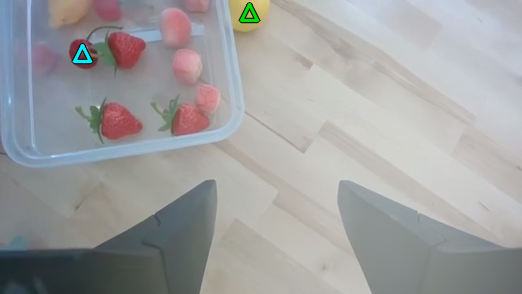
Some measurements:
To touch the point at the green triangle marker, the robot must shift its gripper 2.2 cm left, 8.7 cm up and 18.7 cm forward.
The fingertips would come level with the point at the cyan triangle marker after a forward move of 16.0 cm.
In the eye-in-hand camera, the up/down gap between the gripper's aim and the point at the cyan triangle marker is 5.1 cm up.
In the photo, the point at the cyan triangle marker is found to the left of the gripper.
